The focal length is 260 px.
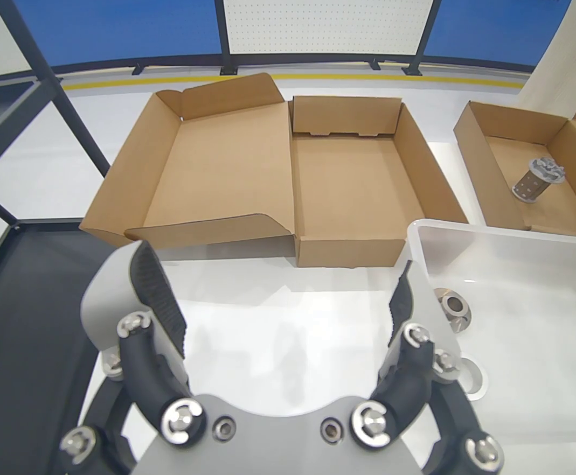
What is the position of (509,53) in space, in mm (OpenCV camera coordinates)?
(1415, -1179, 1643)

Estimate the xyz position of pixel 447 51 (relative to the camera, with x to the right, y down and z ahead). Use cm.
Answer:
(102.2, -119.4, 169.2)

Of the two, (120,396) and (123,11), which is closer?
(120,396)

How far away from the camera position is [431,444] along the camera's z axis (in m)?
0.245

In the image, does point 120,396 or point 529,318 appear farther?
point 529,318

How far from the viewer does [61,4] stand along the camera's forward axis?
1.409 m

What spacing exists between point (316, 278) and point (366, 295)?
0.068m

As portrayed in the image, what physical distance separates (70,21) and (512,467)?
263.2cm

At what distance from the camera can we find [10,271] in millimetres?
521

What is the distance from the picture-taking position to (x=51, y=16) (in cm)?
144.6

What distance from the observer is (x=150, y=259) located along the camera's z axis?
10.5cm

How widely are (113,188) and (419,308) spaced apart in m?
0.362

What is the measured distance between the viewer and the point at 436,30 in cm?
161.1

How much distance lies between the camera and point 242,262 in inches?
14.13

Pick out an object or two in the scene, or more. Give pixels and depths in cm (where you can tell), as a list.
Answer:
- clear bin (512,232)
- flanged bushing (456,308): 32.6 cm

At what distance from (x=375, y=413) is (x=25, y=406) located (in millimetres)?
637

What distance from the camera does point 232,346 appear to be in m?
0.294
